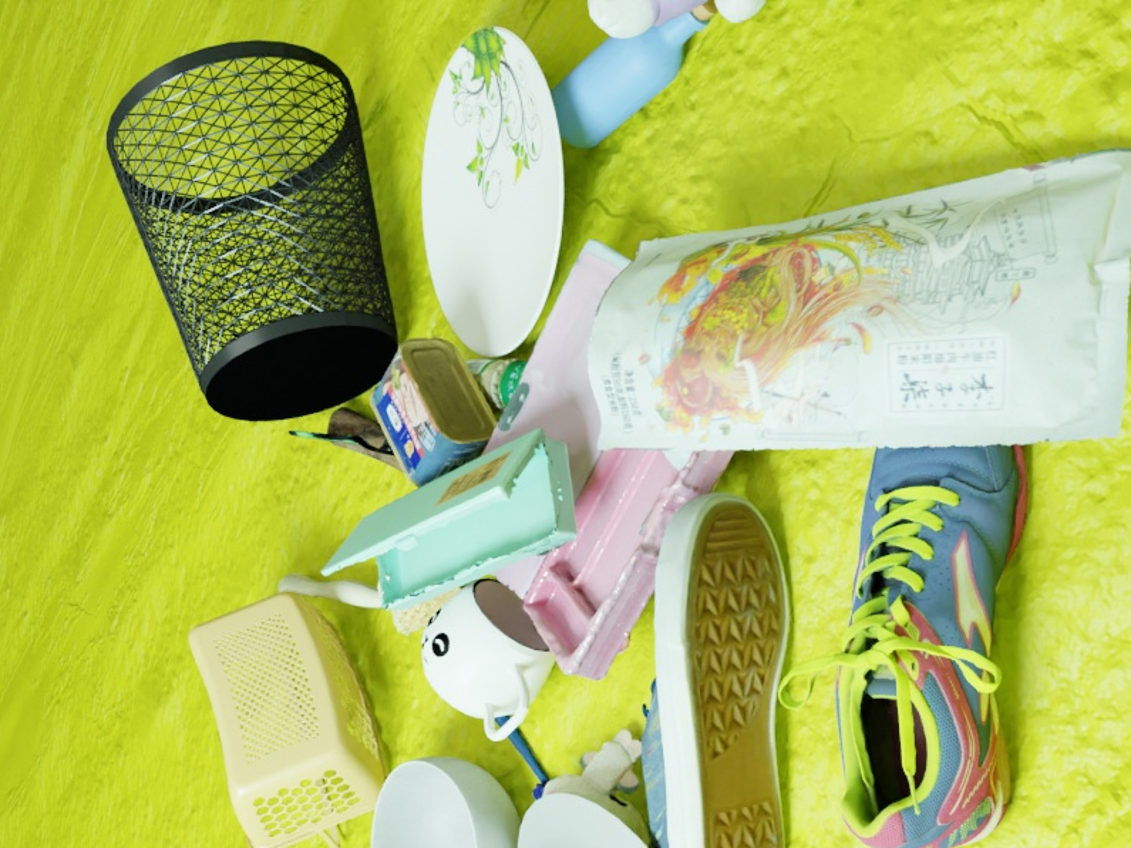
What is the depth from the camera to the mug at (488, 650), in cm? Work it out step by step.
Edge pixels: (435, 614), (536, 698)
Physical size across the view ~ 8.9 cm
Size in pixels = sqrt((536 - 435)**2 + (698 - 614)**2) = 131 px
Focal length ~ 1310 px
Depth = focal length * physical size / size in pixels = 1310 * 8.9 / 131 = 89.0 cm
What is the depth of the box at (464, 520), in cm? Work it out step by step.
Edge pixels: (321, 573), (567, 451)
Physical size across the view ~ 17.9 cm
Size in pixels = sqrt((567 - 321)**2 + (573 - 451)**2) = 275 px
Depth = focal length * physical size / size in pixels = 1310 * 17.9 / 275 = 85.3 cm
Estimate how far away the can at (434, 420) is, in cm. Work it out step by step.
Edge pixels: (404, 343), (467, 462)
Physical size across the view ~ 9.7 cm
Size in pixels = sqrt((467 - 404)**2 + (462 - 343)**2) = 135 px
Depth = focal length * physical size / size in pixels = 1310 * 9.7 / 135 = 94.1 cm
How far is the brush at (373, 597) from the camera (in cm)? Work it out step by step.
Edge pixels: (277, 587), (445, 603)
Physical size across the view ~ 14.0 cm
Size in pixels = sqrt((445 - 277)**2 + (603 - 587)**2) = 169 px
Depth = focal length * physical size / size in pixels = 1310 * 14.0 / 169 = 108.5 cm
